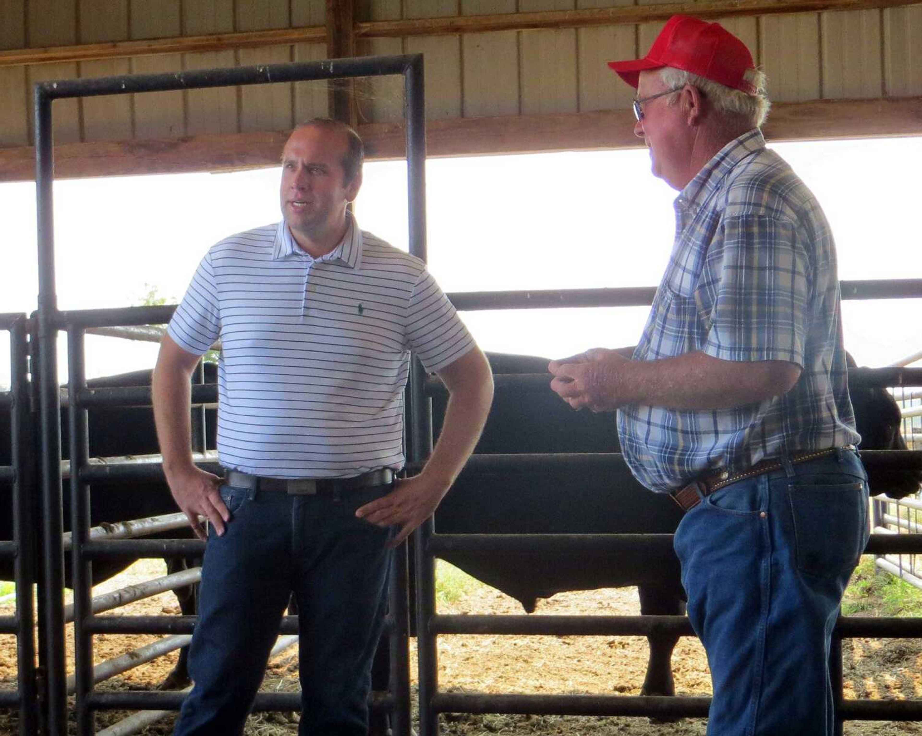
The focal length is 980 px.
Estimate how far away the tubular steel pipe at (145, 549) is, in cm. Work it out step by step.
Endpoints: (84, 549), (205, 547)
True size: about 29.8 cm
Apparent size = sqrt((205 - 84)^2 + (549 - 547)^2) = 121 px
Distance from the camera = focal length * true size / apparent size = 980 * 29.8 / 121 = 241.4 cm
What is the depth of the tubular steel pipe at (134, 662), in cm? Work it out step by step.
Endpoints: (67, 686), (191, 636)
True size: about 40.2 cm
Apparent size = sqrt((191 - 67)^2 + (686 - 636)^2) = 134 px
Distance from the camera = focal length * true size / apparent size = 980 * 40.2 / 134 = 294.0 cm
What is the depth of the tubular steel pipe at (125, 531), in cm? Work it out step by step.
Endpoints: (62, 540), (187, 520)
True size: about 37.7 cm
Apparent size = sqrt((187 - 62)^2 + (540 - 520)^2) = 127 px
Distance from the camera = focal length * true size / apparent size = 980 * 37.7 / 127 = 290.9 cm
